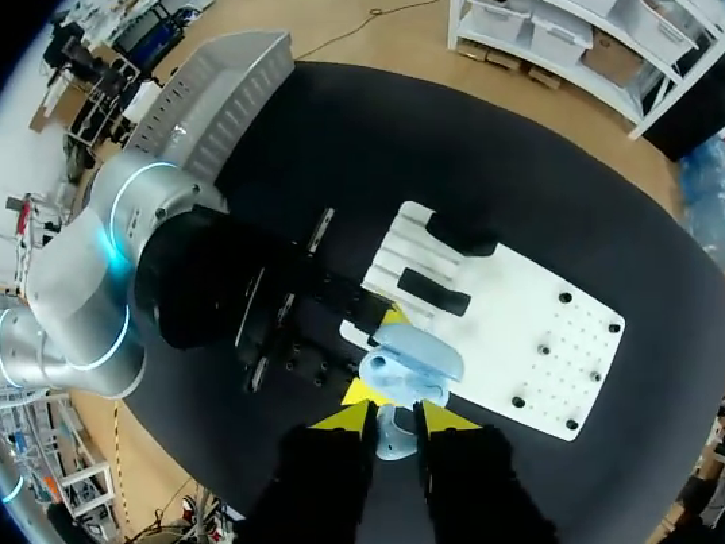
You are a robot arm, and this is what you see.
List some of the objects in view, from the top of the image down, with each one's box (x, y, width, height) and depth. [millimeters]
cardboard box: [528, 66, 34, 24], 1027 mm
white plastic board: [363, 202, 262, 239], 271 mm

